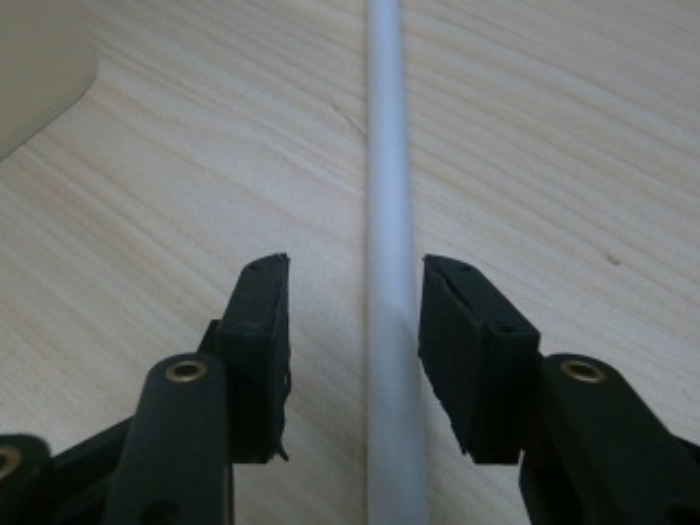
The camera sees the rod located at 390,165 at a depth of 14.5 centimeters.
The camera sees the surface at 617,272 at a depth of 14.1 centimeters.
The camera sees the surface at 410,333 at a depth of 10.1 centimeters.
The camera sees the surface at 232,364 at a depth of 7.0 centimeters.
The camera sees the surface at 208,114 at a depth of 15.4 centimeters.
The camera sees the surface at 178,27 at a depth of 17.3 centimeters.
